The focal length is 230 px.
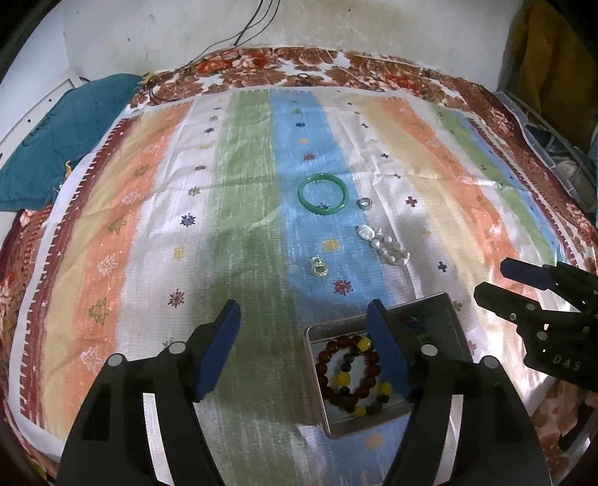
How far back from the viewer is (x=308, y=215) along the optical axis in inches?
12.23

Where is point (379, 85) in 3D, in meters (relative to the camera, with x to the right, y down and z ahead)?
(0.269, -0.534, 0.614)

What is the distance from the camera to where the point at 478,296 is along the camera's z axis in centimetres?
12.1

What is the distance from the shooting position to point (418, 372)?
0.066 m

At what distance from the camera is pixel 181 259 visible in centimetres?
25.7

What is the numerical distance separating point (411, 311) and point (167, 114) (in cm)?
68.5

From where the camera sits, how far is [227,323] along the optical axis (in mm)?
100

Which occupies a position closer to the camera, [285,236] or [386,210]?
[285,236]

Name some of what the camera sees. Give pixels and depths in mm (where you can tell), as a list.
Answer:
- red-and-yellow bead bracelet [350, 378]
- green jade bangle [323, 194]
- stained white wall [186, 32]
- open square metal tin [454, 321]: 169 mm
- soft striped bedspread [243, 186]: 335 mm

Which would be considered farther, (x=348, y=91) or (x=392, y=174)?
(x=348, y=91)

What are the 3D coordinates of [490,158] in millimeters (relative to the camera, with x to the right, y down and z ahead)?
(565, -253, 472)

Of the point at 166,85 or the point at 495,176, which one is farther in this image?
the point at 166,85

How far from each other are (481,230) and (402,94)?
55.5cm

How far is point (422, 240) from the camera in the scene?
0.288 meters

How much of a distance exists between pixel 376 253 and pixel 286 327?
0.143m

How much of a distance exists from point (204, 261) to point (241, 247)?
0.049 metres

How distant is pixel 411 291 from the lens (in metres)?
0.251

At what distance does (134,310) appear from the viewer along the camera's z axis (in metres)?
0.214
